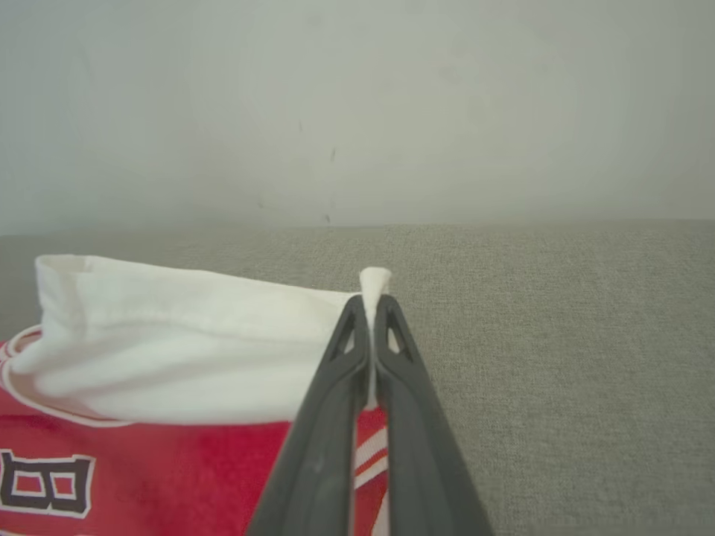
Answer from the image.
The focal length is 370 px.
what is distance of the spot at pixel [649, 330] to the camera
18.1 centimetres.
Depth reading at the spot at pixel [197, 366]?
11.1 centimetres.
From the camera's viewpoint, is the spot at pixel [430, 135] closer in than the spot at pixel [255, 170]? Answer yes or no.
Yes.
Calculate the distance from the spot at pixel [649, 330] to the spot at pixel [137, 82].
51.4 centimetres.
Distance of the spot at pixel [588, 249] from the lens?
23.7 centimetres.
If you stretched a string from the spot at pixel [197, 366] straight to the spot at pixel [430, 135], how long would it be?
34.3 centimetres.
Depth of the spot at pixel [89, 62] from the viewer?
40.3 centimetres.
